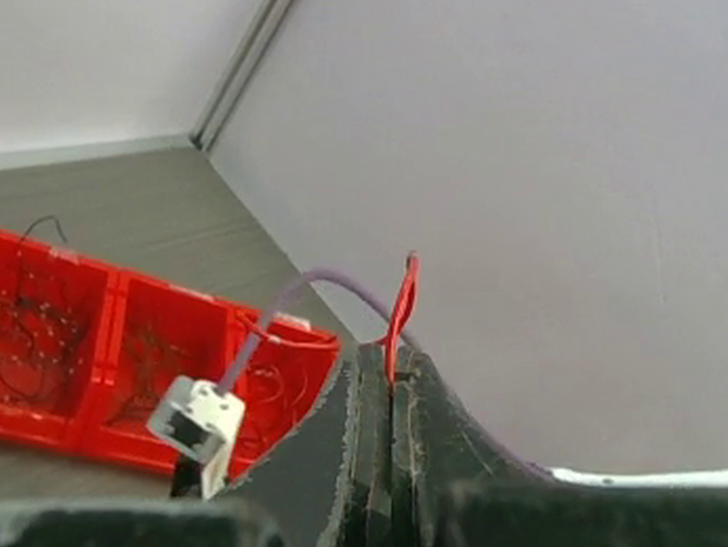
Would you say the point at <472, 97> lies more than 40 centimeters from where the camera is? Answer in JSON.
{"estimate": true}
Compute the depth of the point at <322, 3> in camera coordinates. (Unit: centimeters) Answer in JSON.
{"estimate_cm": 103}
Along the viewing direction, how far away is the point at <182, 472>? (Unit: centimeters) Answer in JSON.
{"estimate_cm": 53}
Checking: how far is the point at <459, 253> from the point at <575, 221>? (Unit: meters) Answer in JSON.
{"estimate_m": 0.15}
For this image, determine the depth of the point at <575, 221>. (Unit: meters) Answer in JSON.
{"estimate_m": 0.90}
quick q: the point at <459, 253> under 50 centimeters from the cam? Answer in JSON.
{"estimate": false}
